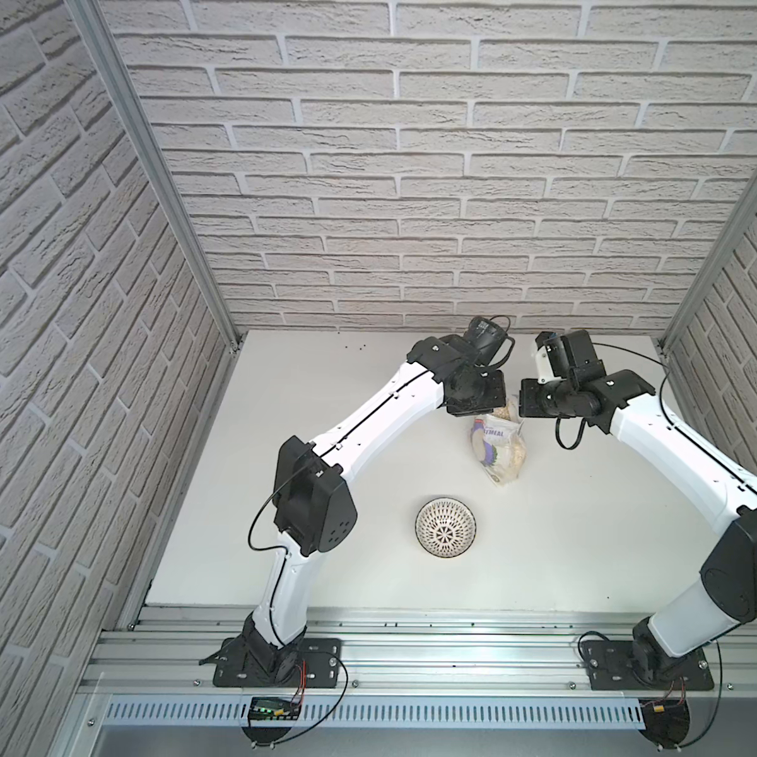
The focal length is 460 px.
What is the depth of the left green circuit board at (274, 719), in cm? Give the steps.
True span ≈ 7.2 cm
Endpoints: (250, 719), (297, 719)
Apparent span = 297 - 250 = 47 px
Distance from the camera = focal length * true span / apparent span = 460 * 7.2 / 47 = 70.5 cm
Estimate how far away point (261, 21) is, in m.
0.73
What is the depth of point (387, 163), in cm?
90.1
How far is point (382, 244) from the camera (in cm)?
104.0
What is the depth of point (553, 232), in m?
1.02
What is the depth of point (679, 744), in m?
0.68
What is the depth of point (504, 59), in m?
0.76
